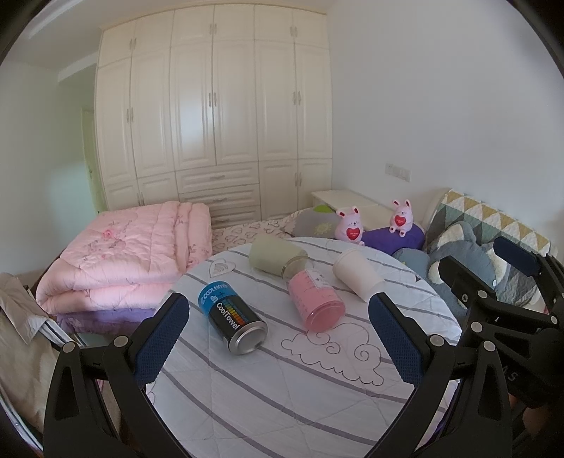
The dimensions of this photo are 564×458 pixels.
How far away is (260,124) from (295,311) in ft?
6.057

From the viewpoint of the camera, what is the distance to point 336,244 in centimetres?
54.5

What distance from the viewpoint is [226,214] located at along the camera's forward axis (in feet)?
6.686

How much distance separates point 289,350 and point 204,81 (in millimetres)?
2034

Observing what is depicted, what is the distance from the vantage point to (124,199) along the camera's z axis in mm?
1687

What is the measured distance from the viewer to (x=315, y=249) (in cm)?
53.0

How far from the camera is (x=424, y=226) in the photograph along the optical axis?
90.9 centimetres

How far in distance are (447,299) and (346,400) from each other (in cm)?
68.3

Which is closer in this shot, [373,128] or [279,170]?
[373,128]

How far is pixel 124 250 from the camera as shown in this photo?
0.823 m

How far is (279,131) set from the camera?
1.878m

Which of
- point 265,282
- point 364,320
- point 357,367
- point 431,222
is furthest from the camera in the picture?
point 431,222

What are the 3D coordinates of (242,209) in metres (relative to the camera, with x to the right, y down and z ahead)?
(-0.334, -0.212, 2.064)

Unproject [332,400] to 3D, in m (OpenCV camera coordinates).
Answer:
(0.066, 0.203, 0.198)

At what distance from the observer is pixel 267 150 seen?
192.3cm

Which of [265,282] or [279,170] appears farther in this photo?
[279,170]

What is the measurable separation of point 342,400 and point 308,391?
0.045 metres

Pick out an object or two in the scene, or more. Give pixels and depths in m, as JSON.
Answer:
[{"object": "white cup", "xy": [358, 275], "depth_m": 0.355}, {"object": "round worktop", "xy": [282, 388], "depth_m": 0.218}]
